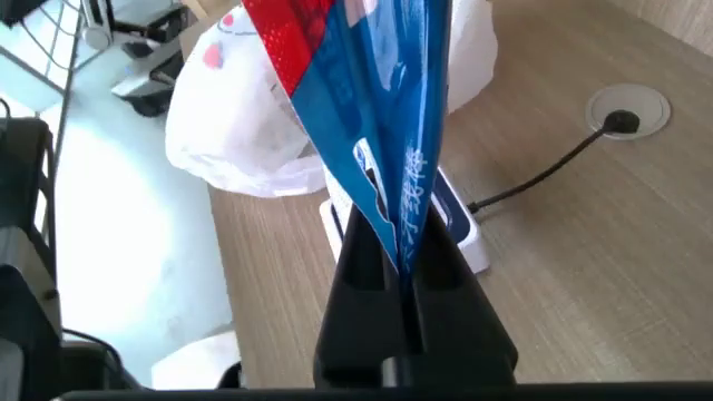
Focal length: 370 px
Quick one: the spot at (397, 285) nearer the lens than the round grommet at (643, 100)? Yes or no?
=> Yes
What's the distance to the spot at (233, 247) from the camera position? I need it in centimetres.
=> 34.0 centimetres
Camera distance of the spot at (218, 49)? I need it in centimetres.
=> 38.3 centimetres
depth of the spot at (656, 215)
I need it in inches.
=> 9.4 inches
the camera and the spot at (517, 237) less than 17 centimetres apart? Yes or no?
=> No
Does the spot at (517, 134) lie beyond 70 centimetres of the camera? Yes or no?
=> No
